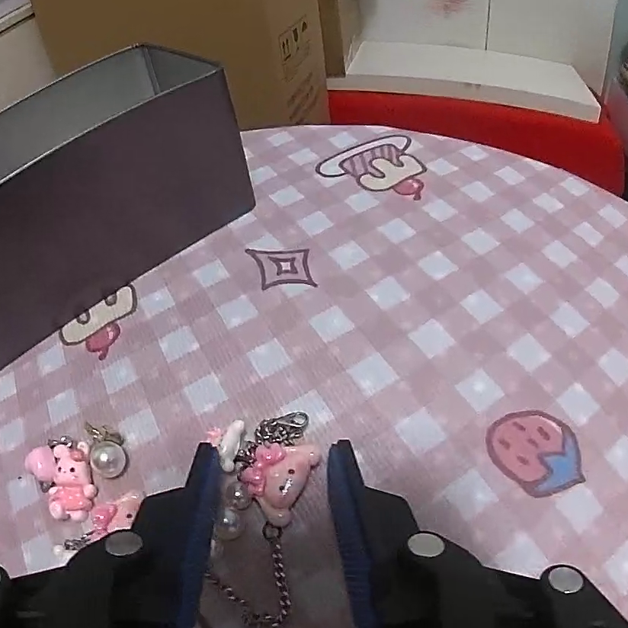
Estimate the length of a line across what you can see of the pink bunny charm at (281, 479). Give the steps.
True size ~ 1.5 cm
Endpoints: (250, 464), (302, 489)
Size in pixels = sqrt((302 - 250)**2 + (489 - 464)**2) = 58 px
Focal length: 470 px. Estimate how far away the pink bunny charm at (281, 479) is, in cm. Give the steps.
Distance from the camera = focal length * true size / size in pixels = 470 * 1.5 / 58 = 12.2 cm
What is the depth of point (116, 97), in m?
0.22
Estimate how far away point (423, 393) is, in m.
0.14
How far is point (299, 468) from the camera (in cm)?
12.1
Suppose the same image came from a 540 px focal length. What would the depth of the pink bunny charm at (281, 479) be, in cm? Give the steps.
Distance from the camera = focal length * true size / size in pixels = 540 * 1.5 / 58 = 14.0 cm
